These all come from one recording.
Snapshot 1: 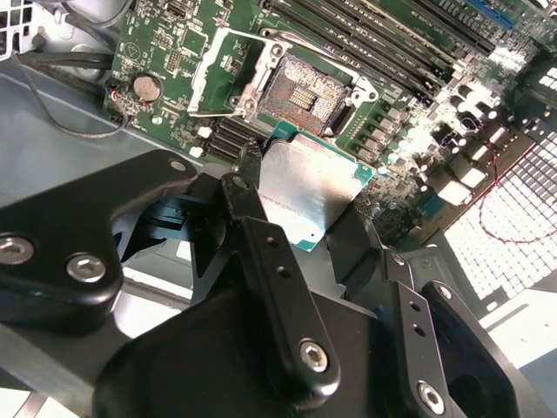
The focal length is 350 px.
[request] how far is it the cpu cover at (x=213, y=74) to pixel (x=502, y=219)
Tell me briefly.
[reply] About 9.7 inches.
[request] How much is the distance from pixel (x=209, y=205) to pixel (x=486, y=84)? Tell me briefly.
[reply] Somewhere around 10.1 inches.
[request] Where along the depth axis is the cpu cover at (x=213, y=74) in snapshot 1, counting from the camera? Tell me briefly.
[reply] About 10.5 inches from the camera.
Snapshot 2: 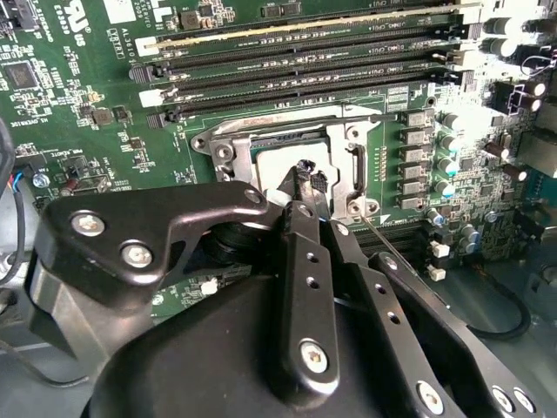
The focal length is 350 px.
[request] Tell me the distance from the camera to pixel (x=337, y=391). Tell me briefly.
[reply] Estimated at 2.6 inches.
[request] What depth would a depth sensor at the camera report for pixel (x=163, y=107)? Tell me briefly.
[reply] Close to 6.7 inches.
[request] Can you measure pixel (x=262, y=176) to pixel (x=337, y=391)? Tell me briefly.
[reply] Straight line: 5.2 inches.
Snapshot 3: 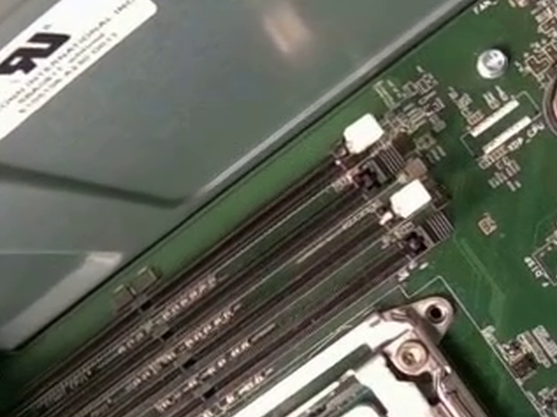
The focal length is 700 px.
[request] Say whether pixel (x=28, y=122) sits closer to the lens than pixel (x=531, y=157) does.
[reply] Yes
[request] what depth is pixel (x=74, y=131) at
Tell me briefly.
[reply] Looks like 4.6 inches.
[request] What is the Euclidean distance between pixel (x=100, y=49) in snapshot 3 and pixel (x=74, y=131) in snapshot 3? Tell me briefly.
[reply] Estimated: 0.8 inches.
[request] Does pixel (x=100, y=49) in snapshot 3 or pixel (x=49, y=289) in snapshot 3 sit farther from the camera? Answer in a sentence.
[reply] Pixel (x=49, y=289) in snapshot 3 sits farther back.
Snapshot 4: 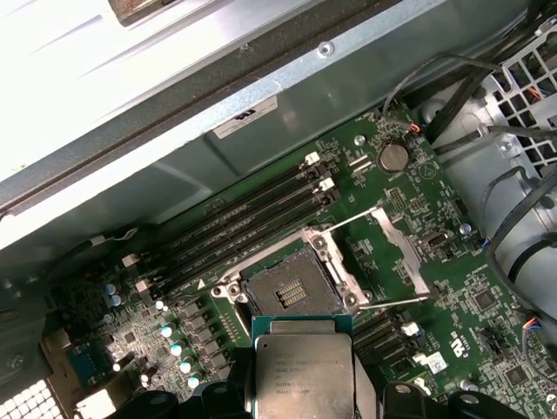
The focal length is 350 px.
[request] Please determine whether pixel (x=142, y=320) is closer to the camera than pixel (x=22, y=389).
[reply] No
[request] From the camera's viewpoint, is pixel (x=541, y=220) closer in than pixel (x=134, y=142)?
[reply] No
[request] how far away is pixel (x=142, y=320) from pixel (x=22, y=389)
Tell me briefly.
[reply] Somewhere around 3.1 inches.
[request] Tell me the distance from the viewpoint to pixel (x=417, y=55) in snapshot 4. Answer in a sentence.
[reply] It's roughly 7.6 inches from the lens.
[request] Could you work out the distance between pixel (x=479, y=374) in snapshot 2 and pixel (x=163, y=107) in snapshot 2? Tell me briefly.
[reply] About 6.4 inches, straight-line.
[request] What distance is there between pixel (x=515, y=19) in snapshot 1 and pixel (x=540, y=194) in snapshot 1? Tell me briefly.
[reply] approx 4.7 inches
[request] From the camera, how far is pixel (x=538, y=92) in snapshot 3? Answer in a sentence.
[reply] I'd say 7.4 inches.
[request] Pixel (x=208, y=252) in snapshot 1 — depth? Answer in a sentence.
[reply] I'd say 4.3 inches.
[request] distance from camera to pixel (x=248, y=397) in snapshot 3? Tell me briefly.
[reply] 7.7 inches, roughly.
